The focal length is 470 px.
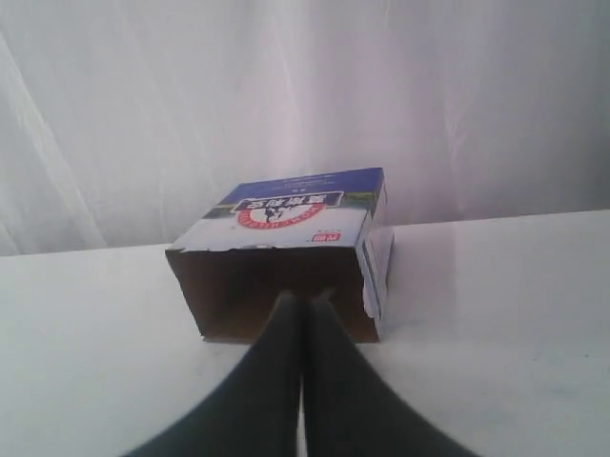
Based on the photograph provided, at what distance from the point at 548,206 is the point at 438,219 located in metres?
0.175

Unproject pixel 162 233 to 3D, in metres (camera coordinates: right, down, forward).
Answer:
(-0.314, 0.055, 1.046)

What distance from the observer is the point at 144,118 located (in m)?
0.914

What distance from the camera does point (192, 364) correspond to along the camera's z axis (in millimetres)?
580

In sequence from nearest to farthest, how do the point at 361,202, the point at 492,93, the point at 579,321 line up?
the point at 579,321 → the point at 361,202 → the point at 492,93

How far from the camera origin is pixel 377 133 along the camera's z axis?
0.803 m

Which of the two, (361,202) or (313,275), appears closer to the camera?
(313,275)

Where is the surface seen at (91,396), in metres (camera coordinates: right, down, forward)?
(-0.253, 0.224, 0.567)

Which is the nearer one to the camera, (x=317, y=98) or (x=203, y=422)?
(x=203, y=422)

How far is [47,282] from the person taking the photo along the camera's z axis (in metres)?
0.890

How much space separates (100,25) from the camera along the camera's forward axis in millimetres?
845

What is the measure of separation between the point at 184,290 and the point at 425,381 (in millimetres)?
302

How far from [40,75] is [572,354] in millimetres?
997

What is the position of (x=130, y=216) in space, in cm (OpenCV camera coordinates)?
(-38.6, 1.7, 104.8)

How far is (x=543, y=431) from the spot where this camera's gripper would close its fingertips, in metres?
0.377

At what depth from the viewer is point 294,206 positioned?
620 mm

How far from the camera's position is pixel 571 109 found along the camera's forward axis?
707 millimetres

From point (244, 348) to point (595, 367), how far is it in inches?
14.70

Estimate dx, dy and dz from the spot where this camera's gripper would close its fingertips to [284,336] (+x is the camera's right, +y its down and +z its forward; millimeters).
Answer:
(-3, -6, -26)

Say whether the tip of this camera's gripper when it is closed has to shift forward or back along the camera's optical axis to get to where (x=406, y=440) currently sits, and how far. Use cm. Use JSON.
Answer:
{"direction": "back", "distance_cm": 5.8}

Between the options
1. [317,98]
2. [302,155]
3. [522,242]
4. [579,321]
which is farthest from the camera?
[302,155]

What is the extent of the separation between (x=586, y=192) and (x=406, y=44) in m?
0.373

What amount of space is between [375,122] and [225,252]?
1.252 ft

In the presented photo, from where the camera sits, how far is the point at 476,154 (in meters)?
0.776

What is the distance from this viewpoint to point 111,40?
0.853m

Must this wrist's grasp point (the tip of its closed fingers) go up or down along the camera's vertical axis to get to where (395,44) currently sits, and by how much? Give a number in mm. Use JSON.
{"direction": "up", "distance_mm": 285}

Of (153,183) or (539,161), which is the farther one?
(153,183)
